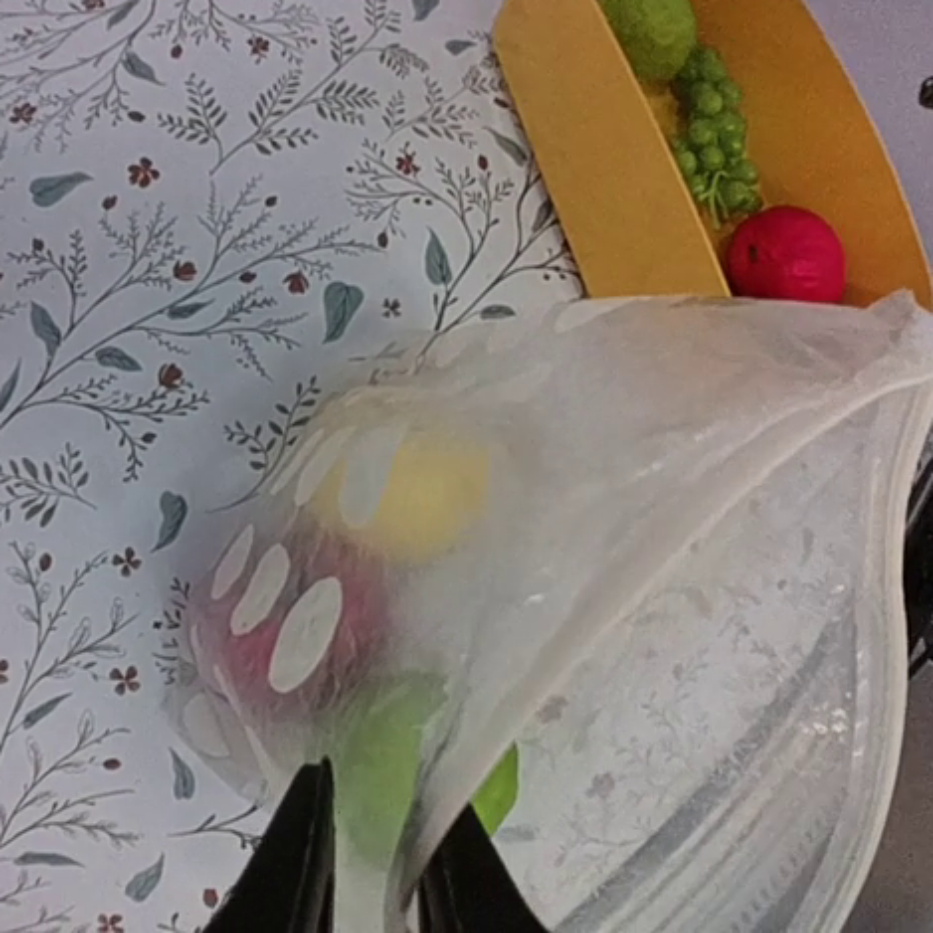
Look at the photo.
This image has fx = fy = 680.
tcp to the red fruit seen at [784, 255] along the approach axis, how far
A) 11.9 in
B) 5.5 in
C) 2.5 in
D) 1.1 in
Answer: A
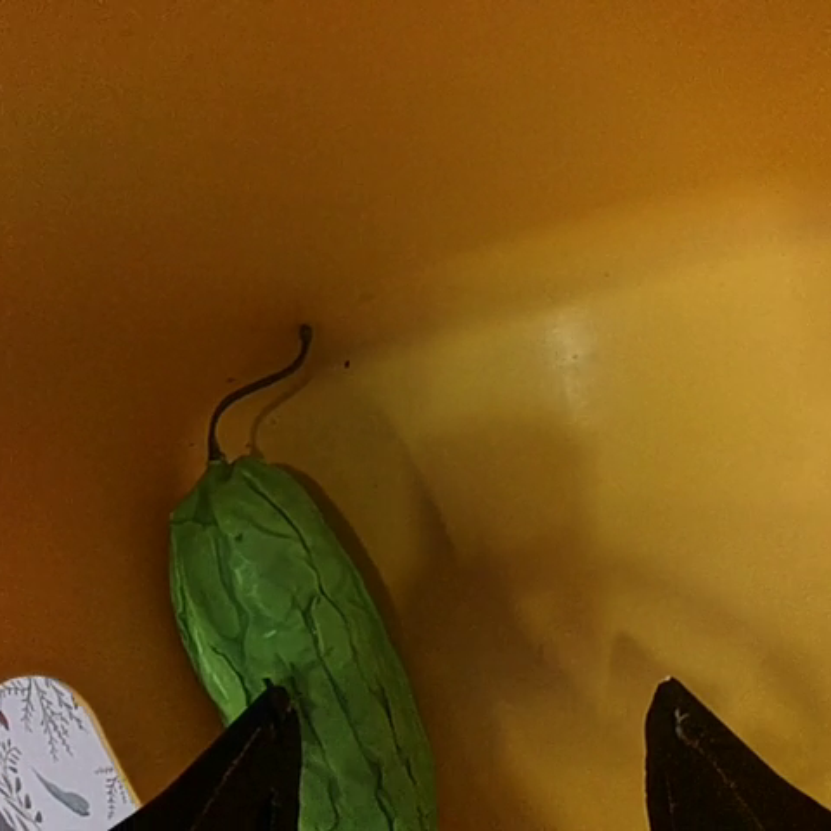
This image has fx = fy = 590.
tcp to the long green vegetable along the approach axis, how far
Answer: 0.4 in
